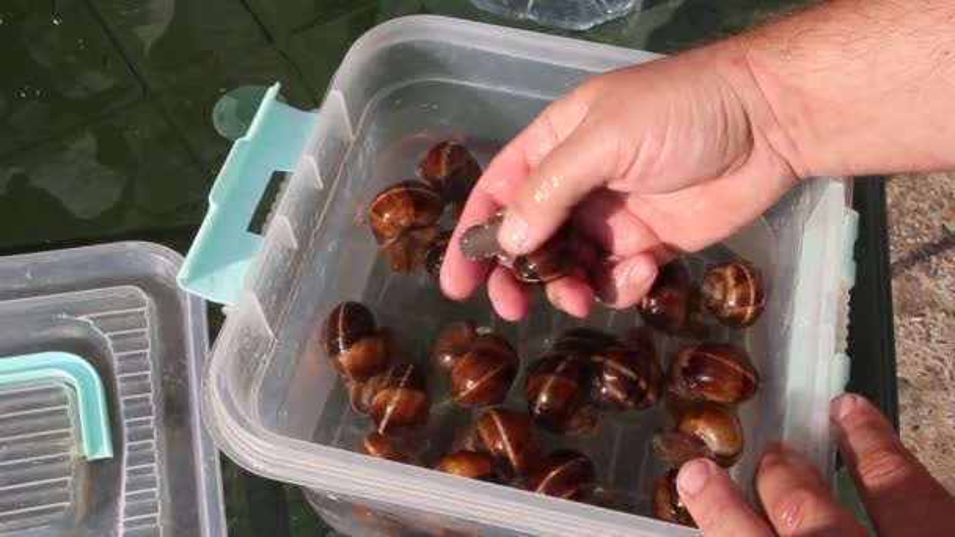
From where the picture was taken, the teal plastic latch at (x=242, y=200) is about 31.4 inches away.
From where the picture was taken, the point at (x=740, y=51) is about 30.6 inches away.
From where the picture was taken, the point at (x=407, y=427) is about 31.9 inches away.
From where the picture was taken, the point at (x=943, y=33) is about 29.3 inches away.
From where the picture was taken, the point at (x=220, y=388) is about 28.9 inches away.
